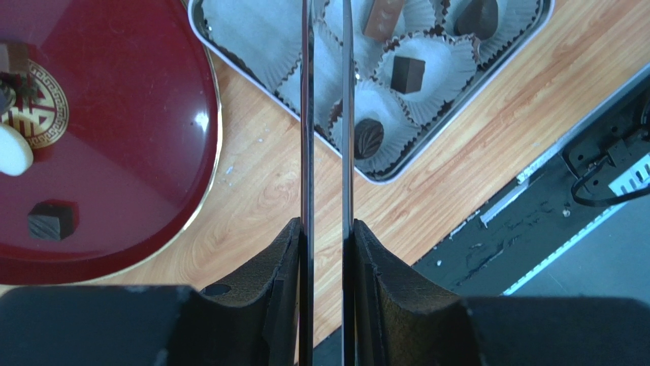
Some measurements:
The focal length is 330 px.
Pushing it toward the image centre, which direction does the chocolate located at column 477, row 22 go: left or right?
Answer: Left.
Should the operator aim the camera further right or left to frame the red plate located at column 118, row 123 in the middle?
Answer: Left.
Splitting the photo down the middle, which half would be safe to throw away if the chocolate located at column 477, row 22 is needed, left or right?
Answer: Left.
